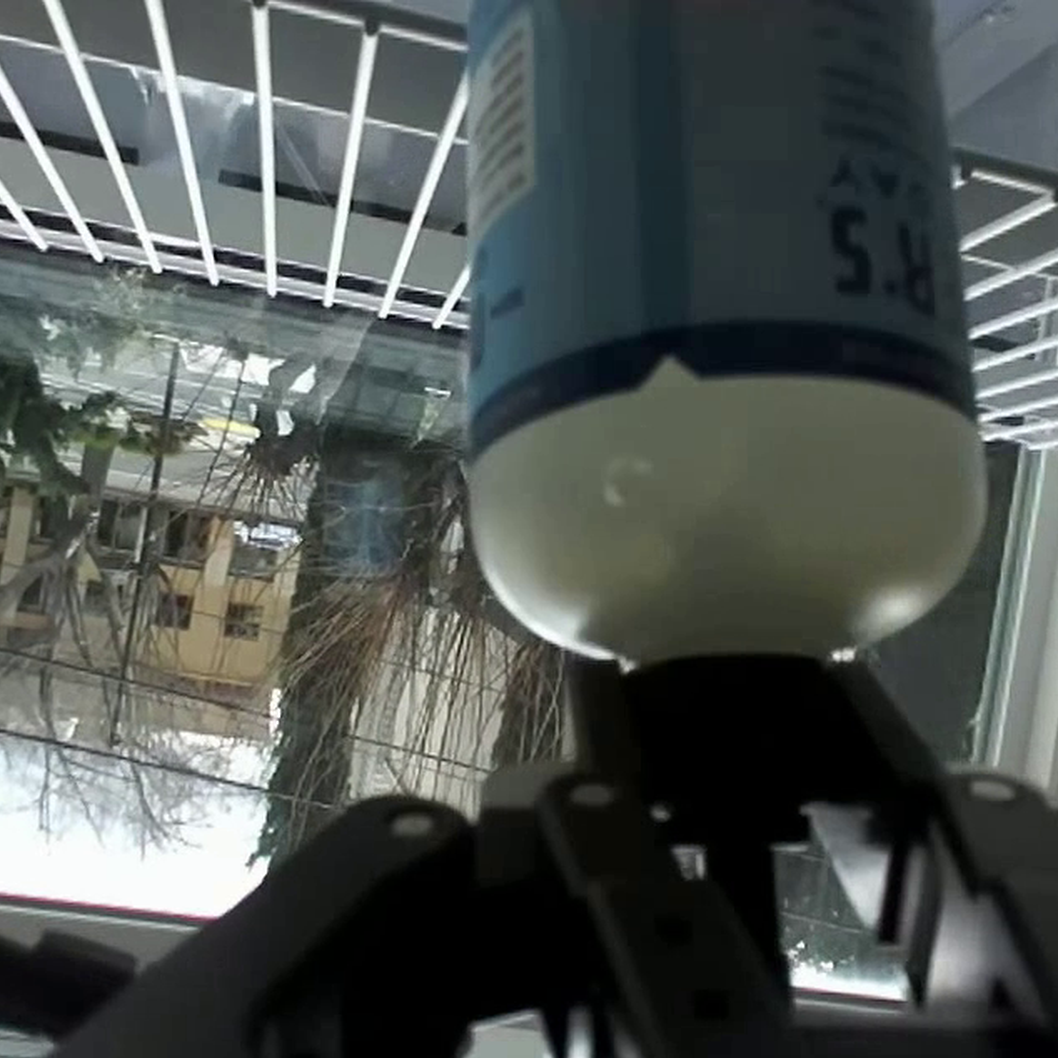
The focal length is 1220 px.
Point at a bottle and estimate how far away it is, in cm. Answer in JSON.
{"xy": [728, 456], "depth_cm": 13.6}
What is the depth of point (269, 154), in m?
0.386
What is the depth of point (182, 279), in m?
0.600
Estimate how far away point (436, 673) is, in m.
0.632
